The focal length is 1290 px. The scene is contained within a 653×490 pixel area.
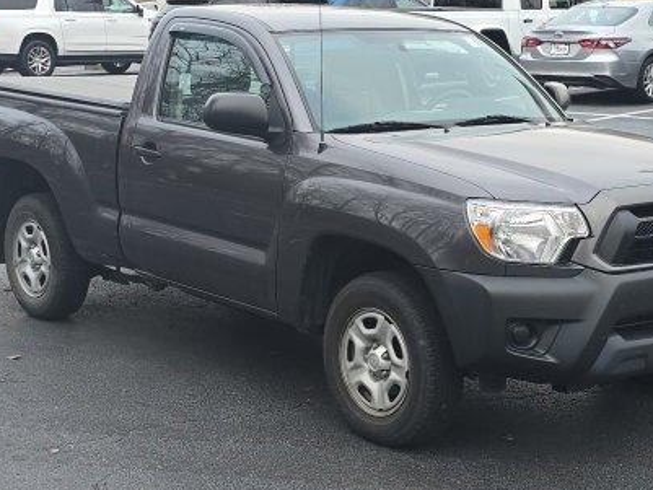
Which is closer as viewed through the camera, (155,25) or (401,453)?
(401,453)

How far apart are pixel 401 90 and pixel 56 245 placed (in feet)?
7.69

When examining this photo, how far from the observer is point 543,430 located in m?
5.52

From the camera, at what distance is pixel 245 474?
5048 mm

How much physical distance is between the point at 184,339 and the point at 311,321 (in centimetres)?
158

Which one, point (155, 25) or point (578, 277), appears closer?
point (578, 277)

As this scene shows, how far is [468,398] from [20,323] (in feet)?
9.26

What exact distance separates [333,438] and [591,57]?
47.7ft

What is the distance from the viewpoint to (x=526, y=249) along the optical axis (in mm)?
4760

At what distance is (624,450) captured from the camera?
5286mm

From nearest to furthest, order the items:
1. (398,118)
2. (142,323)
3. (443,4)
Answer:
(398,118) → (142,323) → (443,4)

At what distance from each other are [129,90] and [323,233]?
8.14 ft

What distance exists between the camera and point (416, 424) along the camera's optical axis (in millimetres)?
5095

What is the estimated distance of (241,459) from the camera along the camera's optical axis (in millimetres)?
5208

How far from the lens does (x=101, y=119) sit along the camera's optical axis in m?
6.74

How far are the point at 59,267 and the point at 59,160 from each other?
2.05 ft

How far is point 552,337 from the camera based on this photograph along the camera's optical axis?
4.74m

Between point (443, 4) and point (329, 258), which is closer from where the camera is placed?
point (329, 258)

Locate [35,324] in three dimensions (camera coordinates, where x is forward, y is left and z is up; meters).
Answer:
(7.41, 1.66, -0.45)

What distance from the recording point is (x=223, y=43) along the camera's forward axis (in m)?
6.21

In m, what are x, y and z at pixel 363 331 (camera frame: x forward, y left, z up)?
(5.31, -0.15, -0.35)

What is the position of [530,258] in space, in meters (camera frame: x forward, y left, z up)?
(4.75, -0.75, -0.05)

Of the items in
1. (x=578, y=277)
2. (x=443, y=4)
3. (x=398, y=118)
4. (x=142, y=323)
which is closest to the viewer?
(x=578, y=277)
